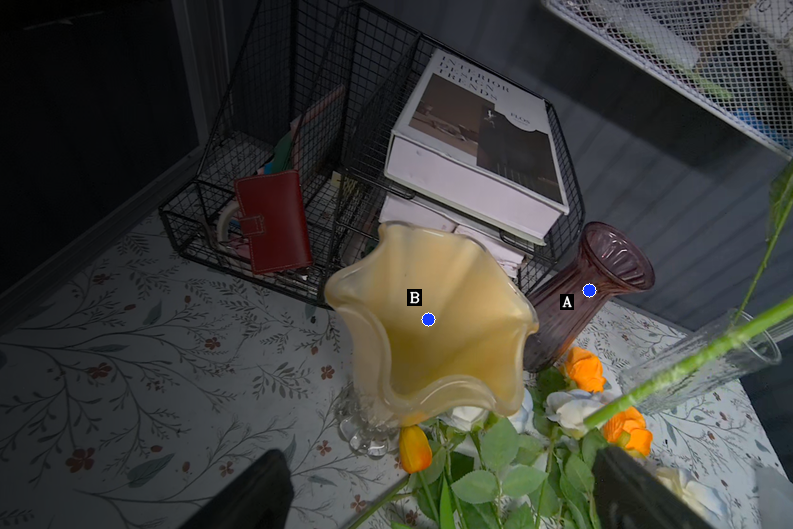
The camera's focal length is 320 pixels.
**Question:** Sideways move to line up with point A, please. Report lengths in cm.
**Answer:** Taken left-right from the claw, point A is located 18.1 centimeters right.

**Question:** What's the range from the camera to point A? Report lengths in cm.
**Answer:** The estimated depth of point A from the camera is 38.2 centimeters.

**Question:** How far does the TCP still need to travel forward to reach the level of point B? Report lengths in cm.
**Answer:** The approach depth from the fingertips to point B is about 18.8 centimeters.

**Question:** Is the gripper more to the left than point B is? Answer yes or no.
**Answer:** No.

